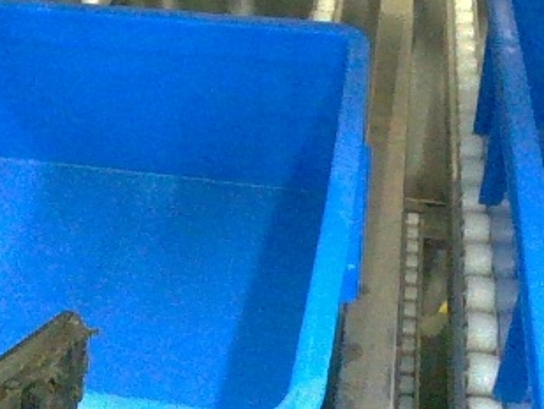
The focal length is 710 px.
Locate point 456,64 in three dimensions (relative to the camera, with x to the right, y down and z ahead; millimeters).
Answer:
(185, -140, 693)

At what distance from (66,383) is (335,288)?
0.257m

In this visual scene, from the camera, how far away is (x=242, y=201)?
62.2 centimetres

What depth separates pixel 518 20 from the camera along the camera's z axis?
2.165ft

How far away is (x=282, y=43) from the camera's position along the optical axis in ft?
1.789

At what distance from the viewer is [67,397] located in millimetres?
95

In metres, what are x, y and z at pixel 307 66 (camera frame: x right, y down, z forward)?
(0.028, -0.109, 0.554)

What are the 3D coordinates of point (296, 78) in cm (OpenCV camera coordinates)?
(2.0, -10.1, 56.3)

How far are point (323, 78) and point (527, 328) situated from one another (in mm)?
283

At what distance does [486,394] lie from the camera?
0.454 metres

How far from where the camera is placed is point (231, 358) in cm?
51.0

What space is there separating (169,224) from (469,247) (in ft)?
0.813

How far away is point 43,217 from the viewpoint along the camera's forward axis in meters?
0.614

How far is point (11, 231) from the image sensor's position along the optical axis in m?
0.602

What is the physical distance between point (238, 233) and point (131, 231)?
0.091m

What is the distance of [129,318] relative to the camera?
53.4 cm
